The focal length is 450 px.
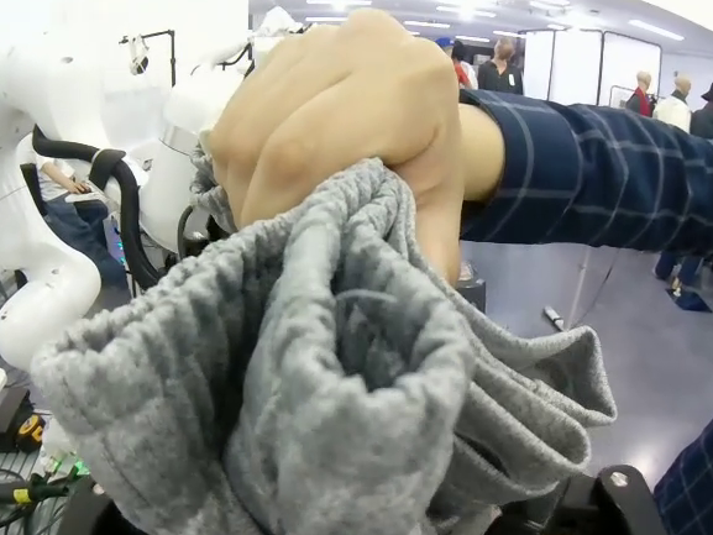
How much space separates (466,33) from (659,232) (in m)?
6.371

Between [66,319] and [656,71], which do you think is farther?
[656,71]

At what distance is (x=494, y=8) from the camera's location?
5206 mm

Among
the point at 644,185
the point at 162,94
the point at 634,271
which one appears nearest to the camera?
the point at 644,185

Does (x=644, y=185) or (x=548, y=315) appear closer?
(x=644, y=185)

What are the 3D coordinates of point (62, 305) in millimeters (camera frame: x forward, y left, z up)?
(587, 454, -58)

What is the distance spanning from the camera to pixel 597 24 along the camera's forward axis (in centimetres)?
460.4

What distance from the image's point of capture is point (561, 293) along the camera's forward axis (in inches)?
111.01

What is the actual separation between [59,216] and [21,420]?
1.985 m

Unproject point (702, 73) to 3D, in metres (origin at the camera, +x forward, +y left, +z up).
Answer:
(4.156, -4.462, 2.539)

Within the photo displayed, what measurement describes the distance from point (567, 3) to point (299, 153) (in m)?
5.735

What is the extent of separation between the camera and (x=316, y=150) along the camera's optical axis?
0.413 feet

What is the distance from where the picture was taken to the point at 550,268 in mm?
3161

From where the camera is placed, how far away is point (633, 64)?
12.999 feet

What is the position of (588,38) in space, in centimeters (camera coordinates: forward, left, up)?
(422.7, -267.1, 265.9)

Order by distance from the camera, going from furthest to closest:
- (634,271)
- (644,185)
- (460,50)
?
(460,50) → (634,271) → (644,185)

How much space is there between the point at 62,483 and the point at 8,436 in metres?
0.223

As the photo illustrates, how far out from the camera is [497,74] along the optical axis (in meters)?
3.931

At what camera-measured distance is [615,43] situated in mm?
3970

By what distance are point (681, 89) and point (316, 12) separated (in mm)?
4896

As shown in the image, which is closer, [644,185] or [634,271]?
[644,185]

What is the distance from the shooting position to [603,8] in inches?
157.93

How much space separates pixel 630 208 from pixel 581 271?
222.1 cm
